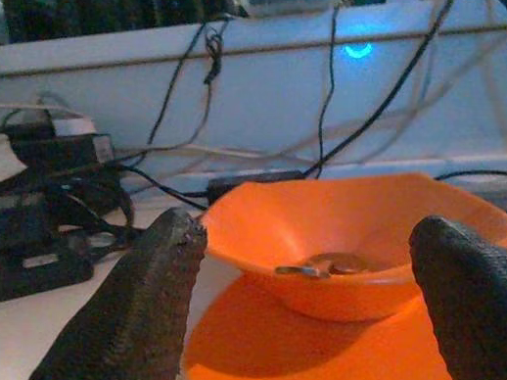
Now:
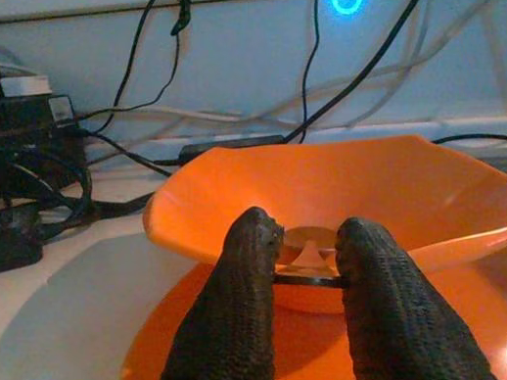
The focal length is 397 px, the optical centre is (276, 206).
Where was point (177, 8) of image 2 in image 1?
[209, 60]
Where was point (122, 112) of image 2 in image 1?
[156, 149]
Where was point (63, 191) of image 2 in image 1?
[106, 219]
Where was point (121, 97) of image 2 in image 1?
[156, 136]
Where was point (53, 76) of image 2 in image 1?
[96, 118]
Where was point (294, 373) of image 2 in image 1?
[320, 366]
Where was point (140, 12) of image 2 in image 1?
[175, 63]
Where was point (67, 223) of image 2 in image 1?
[112, 247]
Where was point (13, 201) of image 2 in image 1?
[60, 228]
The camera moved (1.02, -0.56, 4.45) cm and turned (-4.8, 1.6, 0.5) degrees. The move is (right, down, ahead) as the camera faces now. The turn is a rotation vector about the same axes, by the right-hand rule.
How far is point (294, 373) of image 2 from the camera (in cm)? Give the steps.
Same point in image 1: (320, 366)
Lens distortion: small
Corrected for the turn = (320, 366) rotated by (4.8, -1.6, -0.5) degrees = (309, 328)
Shift in y = 328 - 373 = -45 px
Pixels from centre = 328 - 206 = 122 px
Depth = (focal length · move down - pixels from centre · move ahead) / shift = (397 · (-0.56) - 122 · 4.45) / (-45) = (-222.32 - 542.9) / (-45) = -765.22 / (-45) = 17.0 cm
